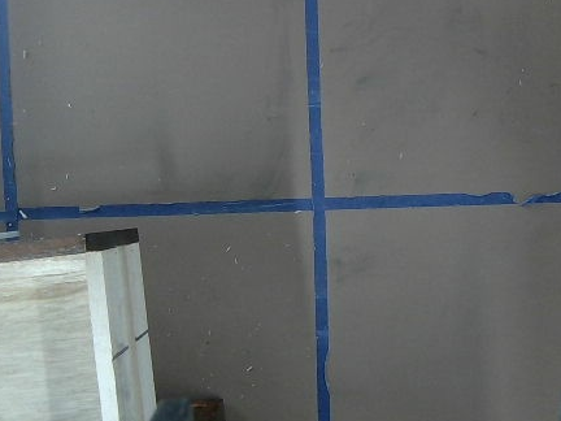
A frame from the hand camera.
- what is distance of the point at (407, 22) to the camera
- Its depth is about 45.6 centimetres.
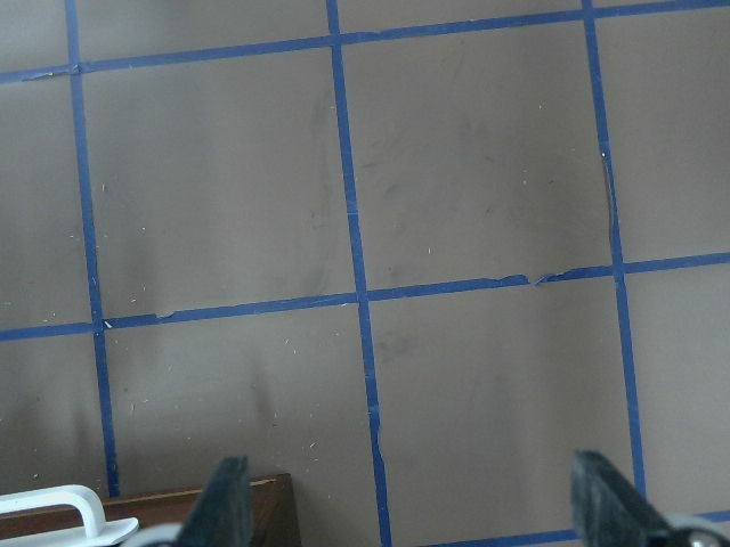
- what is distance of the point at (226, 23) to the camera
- Its depth is about 48.5 centimetres.
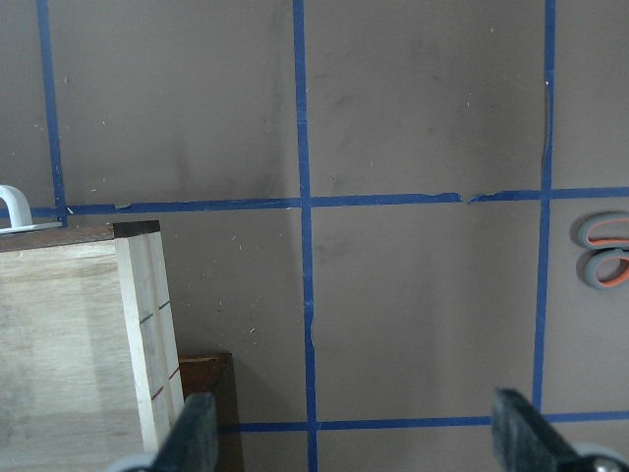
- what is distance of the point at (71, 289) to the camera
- Its depth is about 33.8 centimetres.
